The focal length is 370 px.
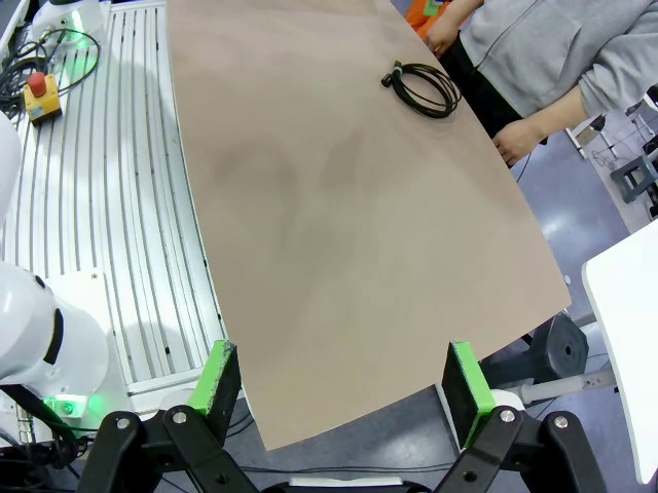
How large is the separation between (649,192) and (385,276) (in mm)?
4432

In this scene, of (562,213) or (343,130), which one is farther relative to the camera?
(562,213)

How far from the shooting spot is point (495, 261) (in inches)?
22.41

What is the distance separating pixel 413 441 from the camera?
4.185ft

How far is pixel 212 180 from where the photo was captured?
467 mm

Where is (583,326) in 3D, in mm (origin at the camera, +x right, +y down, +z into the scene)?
(1314, 378, 1600)

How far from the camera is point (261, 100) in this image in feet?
1.814

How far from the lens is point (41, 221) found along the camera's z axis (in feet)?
1.635

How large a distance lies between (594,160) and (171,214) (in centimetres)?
365.2

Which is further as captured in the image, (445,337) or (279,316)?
(445,337)

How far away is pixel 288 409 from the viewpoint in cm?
38.4

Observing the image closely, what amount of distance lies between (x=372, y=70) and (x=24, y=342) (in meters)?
0.713

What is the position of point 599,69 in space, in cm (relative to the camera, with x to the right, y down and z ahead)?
(57.6, -39.5, 57.5)

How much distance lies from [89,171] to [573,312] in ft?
7.668

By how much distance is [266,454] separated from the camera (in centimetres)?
111.0

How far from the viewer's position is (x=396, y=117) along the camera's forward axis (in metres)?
0.633

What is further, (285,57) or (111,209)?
(285,57)

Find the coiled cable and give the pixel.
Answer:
[422, 86]

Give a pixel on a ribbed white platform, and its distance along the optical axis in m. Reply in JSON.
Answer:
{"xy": [114, 205], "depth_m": 0.556}
